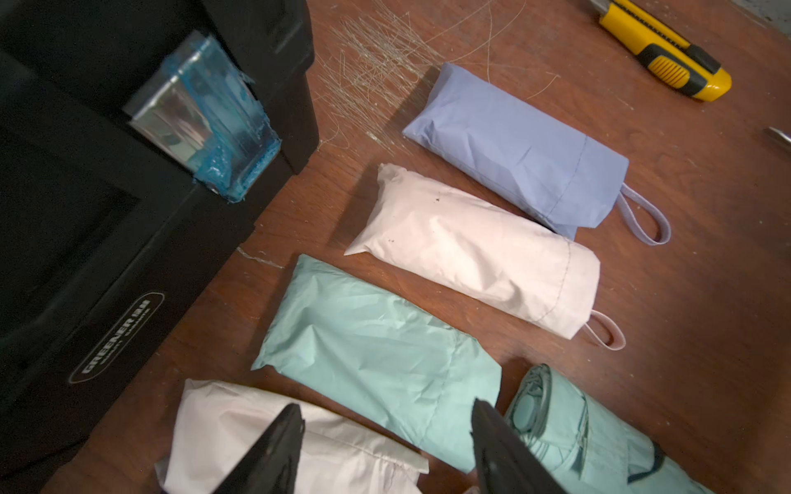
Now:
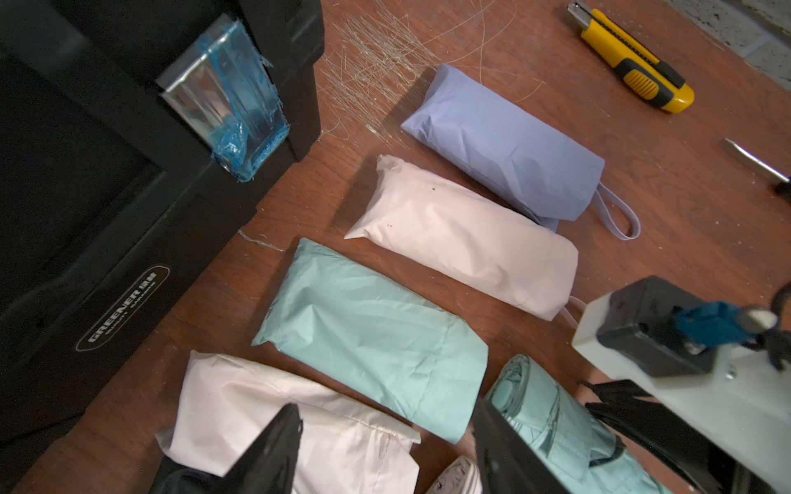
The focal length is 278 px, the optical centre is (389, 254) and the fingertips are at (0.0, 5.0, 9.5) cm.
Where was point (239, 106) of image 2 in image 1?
[220, 127]
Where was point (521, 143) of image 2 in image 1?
[534, 145]
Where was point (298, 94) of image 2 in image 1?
[289, 107]
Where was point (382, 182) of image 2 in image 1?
[383, 194]
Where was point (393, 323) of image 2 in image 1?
[396, 344]
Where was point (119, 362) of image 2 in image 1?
[119, 388]
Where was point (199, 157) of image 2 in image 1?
[180, 183]
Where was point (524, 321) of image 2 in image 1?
[541, 338]
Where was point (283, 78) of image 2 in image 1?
[269, 93]
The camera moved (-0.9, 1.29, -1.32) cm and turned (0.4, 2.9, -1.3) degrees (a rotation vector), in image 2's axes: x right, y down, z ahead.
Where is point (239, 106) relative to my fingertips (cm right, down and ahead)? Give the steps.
In image 1: (220, 127)
Lens distortion: small
Without the rotation = (220, 127) rotated by (-0.4, -2.9, 1.3) degrees = (204, 121)
Parallax in x = 204 − 239 = -35 px
Pixels from centre = 204 − 389 = -185 px
Depth = (focal length × move right − pixels from centre × move ahead) / parallax = (278 × (-0.9) − (-185) × (-1.32)) / (-35) = (-250.2 − 244.2) / (-35) = -494.4 / (-35) = 14.1 cm
Right of the camera ≈ -7.6 cm
Down from the camera ≈ -7.0 cm
From the fingertips = (right, down, depth) − fingertips = (-7.6, -7.0, 14.1) − (0.0, 5.0, 9.5) = (-7.6, -12.0, 4.6) cm
Between the fingers? no
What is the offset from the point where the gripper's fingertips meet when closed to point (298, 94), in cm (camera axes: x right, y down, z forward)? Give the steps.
In image 1: (289, 107)
Lens distortion: small
Without the rotation = (289, 107) rotated by (-0.4, -2.9, 1.3) degrees = (277, 104)
Parallax in x = 277 − 298 = -21 px
Pixels from centre = 277 − 389 = -112 px
Depth = (focal length × move right − pixels from centre × move ahead) / parallax = (278 × (-0.9) − (-112) × (-1.32)) / (-21) = (-250.2 − 147.84) / (-21) = -398.04 / (-21) = 19.0 cm
Right of the camera ≈ -6.3 cm
Down from the camera ≈ -10.3 cm
From the fingertips = (right, down, depth) − fingertips = (-6.3, -10.3, 19.0) − (0.0, 5.0, 9.5) = (-6.3, -15.3, 9.5) cm
Between the fingers? no
